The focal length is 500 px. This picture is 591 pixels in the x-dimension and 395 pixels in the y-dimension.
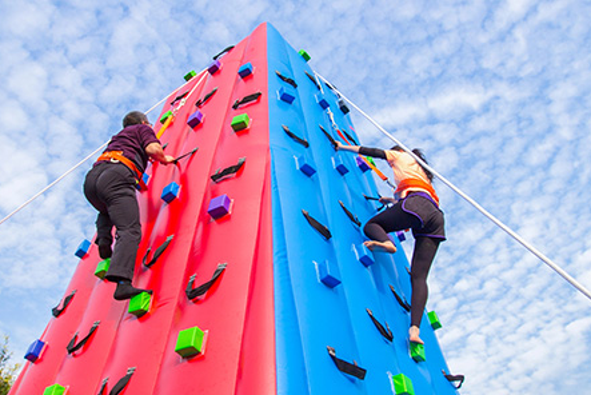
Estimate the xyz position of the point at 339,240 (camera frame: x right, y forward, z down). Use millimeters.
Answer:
(261, 3003, 260)

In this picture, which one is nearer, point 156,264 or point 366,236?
point 156,264

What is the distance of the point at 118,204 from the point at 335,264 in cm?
143

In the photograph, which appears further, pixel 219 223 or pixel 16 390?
pixel 16 390

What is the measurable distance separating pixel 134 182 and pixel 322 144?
1468 mm

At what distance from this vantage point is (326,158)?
12.3 feet

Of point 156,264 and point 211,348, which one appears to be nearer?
point 211,348

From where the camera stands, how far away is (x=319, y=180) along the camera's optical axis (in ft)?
11.0

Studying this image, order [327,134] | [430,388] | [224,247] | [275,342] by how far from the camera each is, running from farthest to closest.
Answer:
[327,134] > [430,388] > [224,247] > [275,342]

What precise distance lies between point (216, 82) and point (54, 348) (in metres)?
2.57

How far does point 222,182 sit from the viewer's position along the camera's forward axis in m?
3.03

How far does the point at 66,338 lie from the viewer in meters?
3.50

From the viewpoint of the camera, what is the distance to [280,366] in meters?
1.90

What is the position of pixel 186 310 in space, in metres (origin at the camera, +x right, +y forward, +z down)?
(-0.53, 2.40, 0.55)

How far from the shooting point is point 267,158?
2993mm

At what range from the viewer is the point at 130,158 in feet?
10.9

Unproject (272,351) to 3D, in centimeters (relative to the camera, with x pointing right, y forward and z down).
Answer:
(-9, 195, 60)

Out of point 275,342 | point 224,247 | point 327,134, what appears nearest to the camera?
point 275,342

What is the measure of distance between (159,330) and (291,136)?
1569 millimetres

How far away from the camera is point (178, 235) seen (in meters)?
2.91

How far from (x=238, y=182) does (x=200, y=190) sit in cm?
33

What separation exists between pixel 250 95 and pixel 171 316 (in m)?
1.91

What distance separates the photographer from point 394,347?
288 cm
